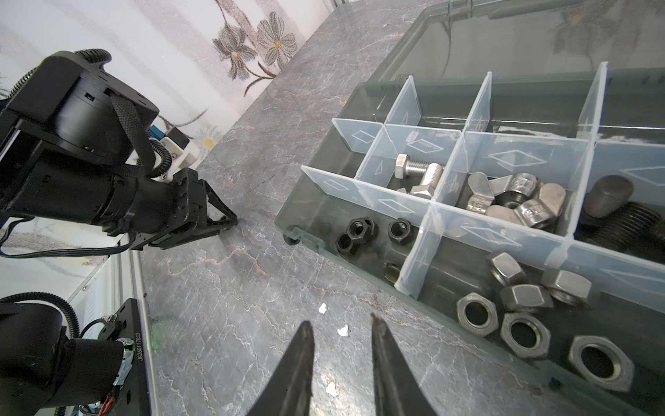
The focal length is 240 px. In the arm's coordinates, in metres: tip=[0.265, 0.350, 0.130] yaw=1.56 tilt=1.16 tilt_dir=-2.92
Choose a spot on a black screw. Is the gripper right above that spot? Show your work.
Black screw: at (619, 213)
Spot straight below the gripper: (412, 356)
Offset right in the picture ~ 0.143 m
Offset up in the picture ~ 0.061 m
Picture right, in the arm's axes = (cos(yaw), sin(yaw)) = (cos(1.56), sin(1.56)) = (0.011, 1.000)
Picture up, in the arm's axes = (-sin(yaw), cos(yaw)) = (-1.000, 0.011)
Move = offset right * picture right + offset up * picture up = 0.143 * (0.011, 1.000) + 0.061 * (-1.000, 0.011) = (-0.059, 0.144) m
Target = tip + move = (0.265, 0.350) + (-0.059, 0.144) = (0.206, 0.494) m
Distance to move = sqrt((-0.059)**2 + 0.144**2) = 0.156 m
Lined up (within 0.02 m)? 0.156 >= 0.02, so no
